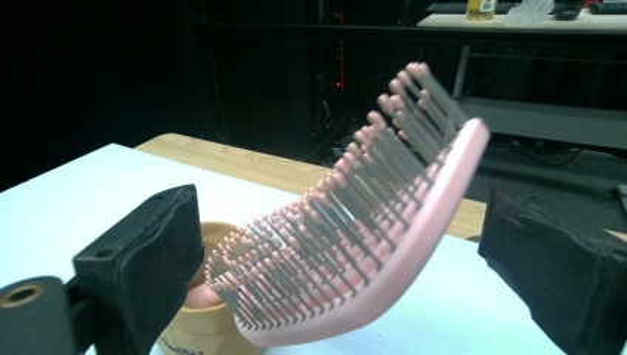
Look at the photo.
Range to the spot at pixel (448, 62)? ~135.9 cm
Compare the spot at pixel (71, 185) with the spot at pixel (487, 315): which one is closer to the camera? the spot at pixel (487, 315)
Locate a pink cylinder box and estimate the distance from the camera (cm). no pink cylinder box in view
Give a pixel on the small tan cup, and its distance along the optical axis in cm. (195, 311), 15.8 cm
